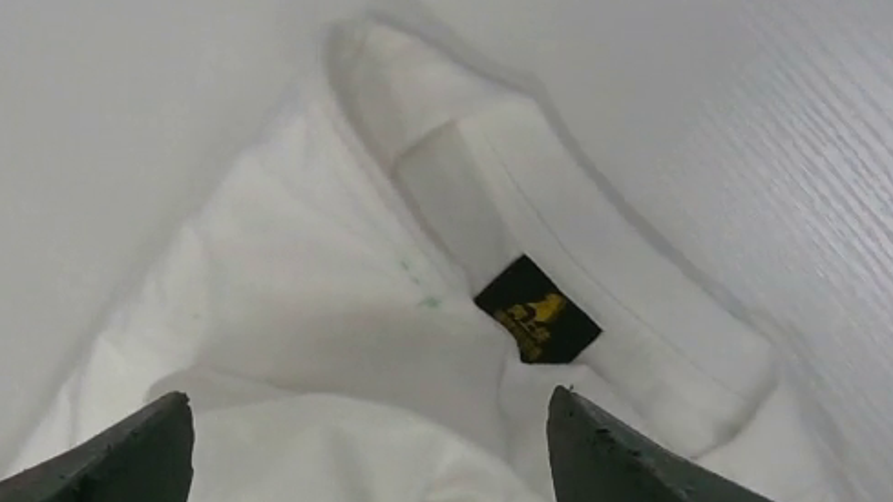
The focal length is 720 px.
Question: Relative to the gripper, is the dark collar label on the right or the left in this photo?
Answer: Right

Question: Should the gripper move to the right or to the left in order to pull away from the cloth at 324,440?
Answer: Right

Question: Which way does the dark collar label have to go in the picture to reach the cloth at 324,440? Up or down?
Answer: Down

